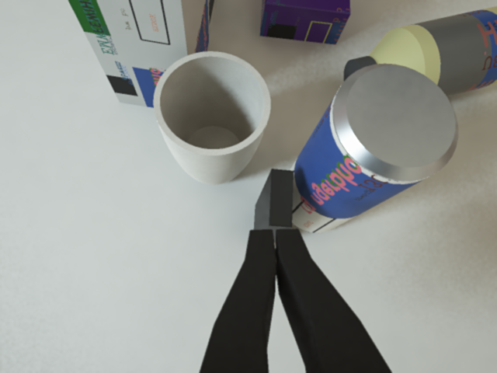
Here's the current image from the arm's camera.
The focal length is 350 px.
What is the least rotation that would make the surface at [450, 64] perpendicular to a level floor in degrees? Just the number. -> 53
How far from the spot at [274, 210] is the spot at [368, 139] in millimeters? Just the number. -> 61
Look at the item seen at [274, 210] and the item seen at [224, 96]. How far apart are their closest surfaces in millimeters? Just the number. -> 19
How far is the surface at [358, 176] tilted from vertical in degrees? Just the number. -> 0
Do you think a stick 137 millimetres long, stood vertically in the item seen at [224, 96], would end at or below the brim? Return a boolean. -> false
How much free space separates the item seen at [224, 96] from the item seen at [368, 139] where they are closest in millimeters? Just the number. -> 24
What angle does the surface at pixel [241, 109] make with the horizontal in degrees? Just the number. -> 84
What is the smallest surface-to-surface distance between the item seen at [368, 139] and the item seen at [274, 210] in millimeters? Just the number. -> 7
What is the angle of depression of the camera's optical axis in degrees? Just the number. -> 73
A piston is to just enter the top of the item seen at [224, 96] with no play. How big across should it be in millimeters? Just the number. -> 58
